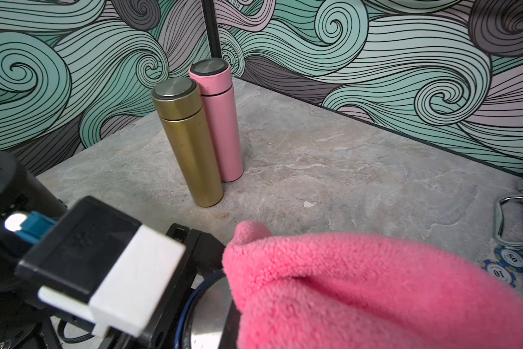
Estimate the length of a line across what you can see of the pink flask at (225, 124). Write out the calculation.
Physical span ≈ 22.2 cm
Edges: (206, 59), (241, 175)
Span in the image = √((241 − 206)² + (175 − 59)²) = 121 px
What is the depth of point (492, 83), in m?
0.423
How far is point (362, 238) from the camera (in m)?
0.063
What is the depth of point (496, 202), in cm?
40.1
